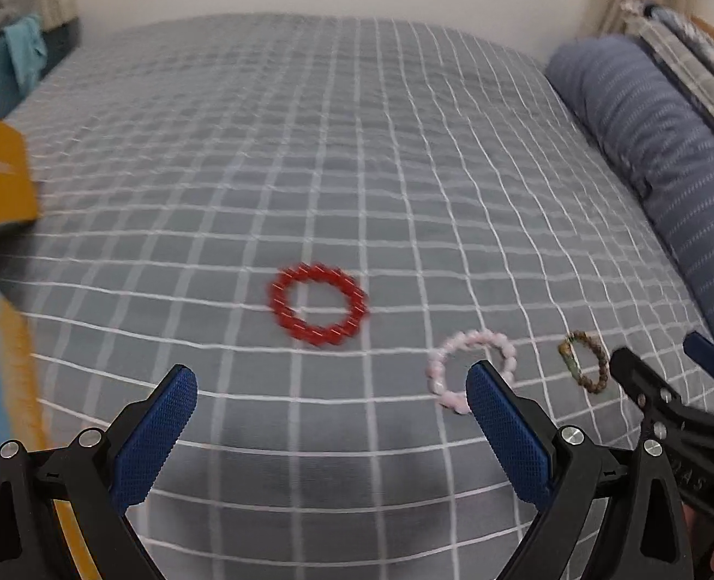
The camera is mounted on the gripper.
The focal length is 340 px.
(1) i need the depth for the point at (x=361, y=331)
(in centimeters)
Solution: 25.1
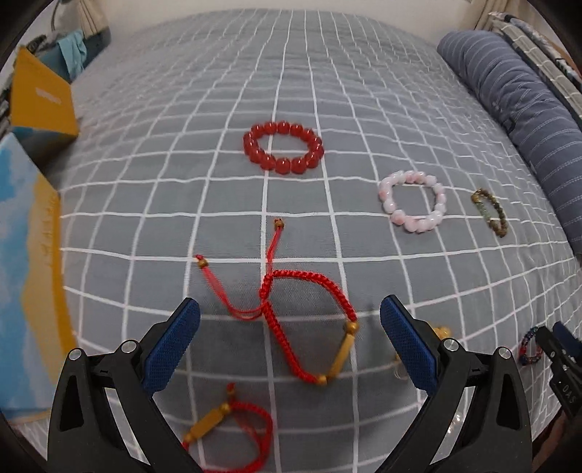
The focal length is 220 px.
(2) i need the depth for the point at (x=473, y=164)
(in centimeters)
Solution: 22.8
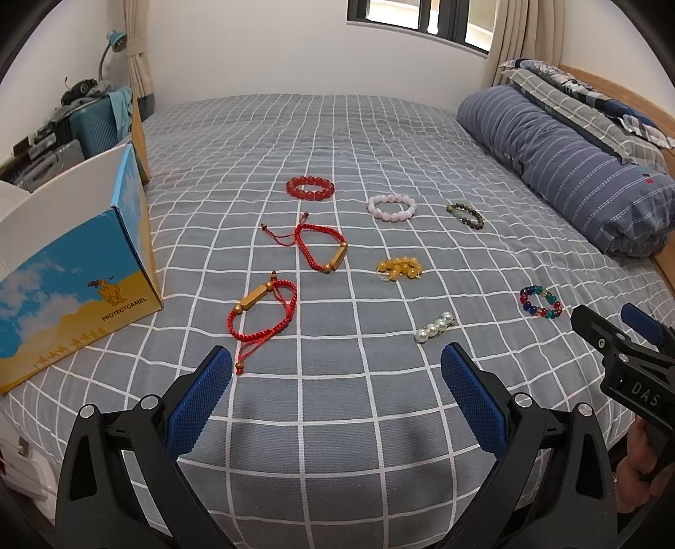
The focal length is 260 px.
(3) i need the depth for the point at (x=266, y=425)
(in centimeters)
Solution: 14.7
